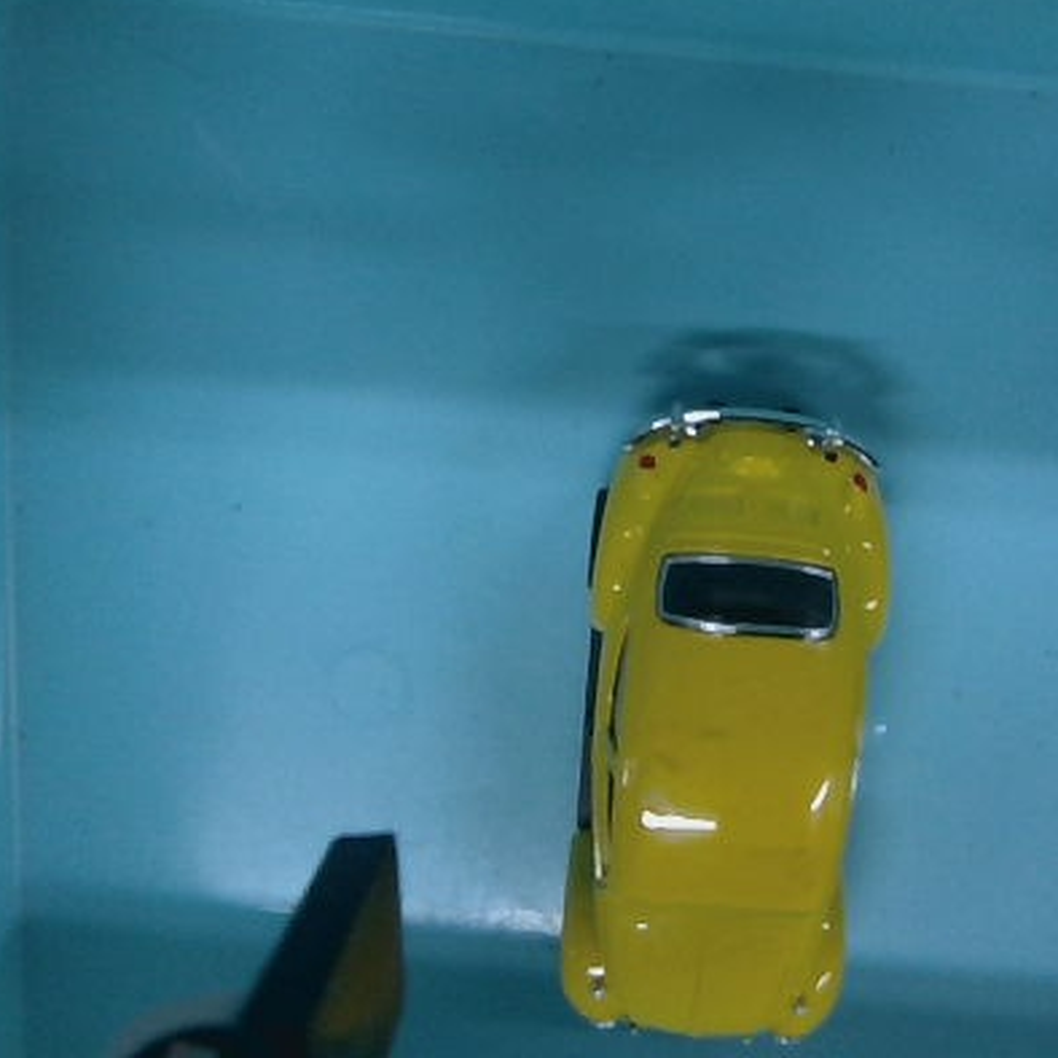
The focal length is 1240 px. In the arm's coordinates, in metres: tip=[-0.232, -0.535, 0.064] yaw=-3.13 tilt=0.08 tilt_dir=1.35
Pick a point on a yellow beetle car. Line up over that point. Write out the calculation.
Yellow beetle car: at (729, 750)
Where the gripper would land: (741, 788)
Error right in the picture ≈ -0.001 m
Error up in the picture ≈ 0.006 m
Picture right, in the arm's axes = (cos(yaw), sin(yaw)) = (cos(-3.13), sin(-3.13)) = (-1.000, -0.012)
Picture up, in the arm's axes = (-sin(yaw), cos(yaw)) = (0.012, -1.000)
Move = error right * picture right + error up * picture up = -0.001 * (-1.000, -0.012) + 0.006 * (0.012, -1.000) = (0.001, -0.006) m
Target = tip + move = (-0.232, -0.535) + (0.001, -0.006) = (-0.231, -0.541) m
Distance to move = sqrt(0.001^2 + (-0.006)^2) = 0.006 m
Lined up already (within 0.02 m)? 0.006 < 0.02, so yes
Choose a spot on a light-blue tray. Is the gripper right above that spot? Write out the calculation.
Light-blue tray: at (277, 575)
Where the gripper would land: (741, 788)
Error right in the picture ≈ -0.078 m
Error up in the picture ≈ 0.023 m
Picture right, in the arm's axes = (cos(yaw), sin(yaw)) = (cos(-3.13), sin(-3.13)) = (-1.000, -0.012)
Picture up, in the arm's axes = (-sin(yaw), cos(yaw)) = (0.012, -1.000)
Move = error right * picture right + error up * picture up = -0.078 * (-1.000, -0.012) + 0.023 * (0.012, -1.000) = (0.078, -0.022) m
Target = tip + move = (-0.232, -0.535) + (0.078, -0.022) = (-0.154, -0.557) m
Distance to move = sqrt(0.078^2 + (-0.022)^2) = 0.081 m
Lined up (within 0.02 m)? 0.081 >= 0.02, so no
